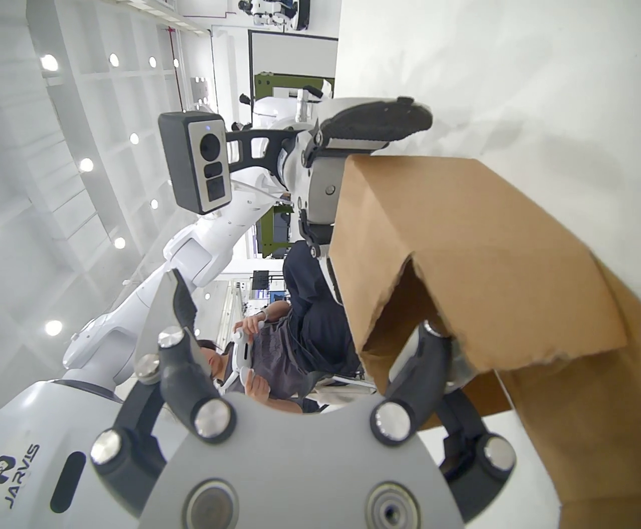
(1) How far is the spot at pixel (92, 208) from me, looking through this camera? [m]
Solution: Maybe 4.130 m.
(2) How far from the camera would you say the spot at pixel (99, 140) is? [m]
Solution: Close to 4.006 m.
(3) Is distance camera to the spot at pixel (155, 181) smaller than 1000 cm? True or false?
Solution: True
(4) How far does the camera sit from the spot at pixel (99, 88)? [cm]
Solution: 387.4 cm.
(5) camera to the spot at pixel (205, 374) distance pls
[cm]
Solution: Maybe 7.2 cm.
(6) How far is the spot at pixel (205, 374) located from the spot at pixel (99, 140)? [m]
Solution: It's about 5.862 m.
